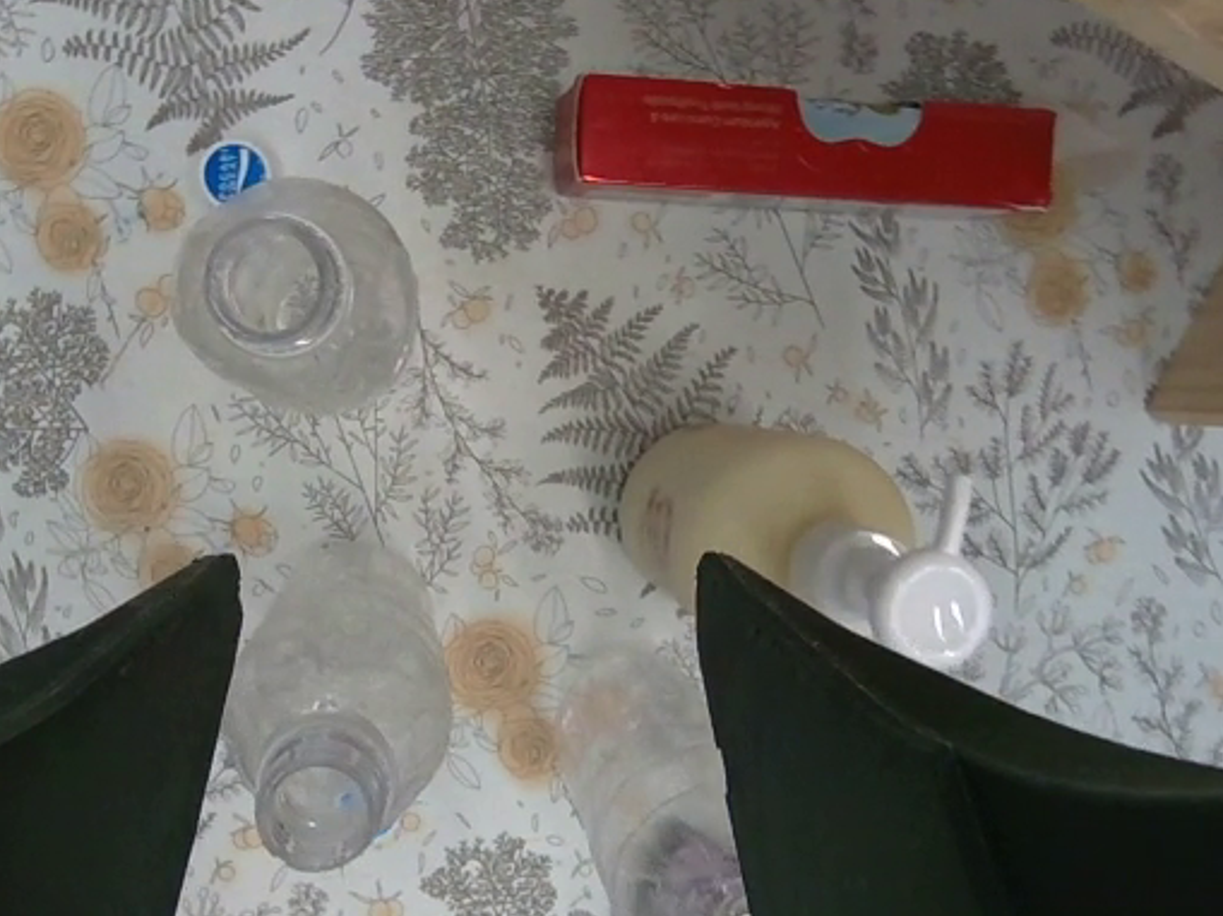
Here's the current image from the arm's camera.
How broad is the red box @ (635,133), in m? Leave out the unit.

0.039

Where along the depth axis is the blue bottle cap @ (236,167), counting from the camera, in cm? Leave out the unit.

37.5

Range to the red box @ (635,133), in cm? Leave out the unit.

35.1

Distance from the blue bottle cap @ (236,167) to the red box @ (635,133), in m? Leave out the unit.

0.157

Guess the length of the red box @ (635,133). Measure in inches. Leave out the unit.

7.5

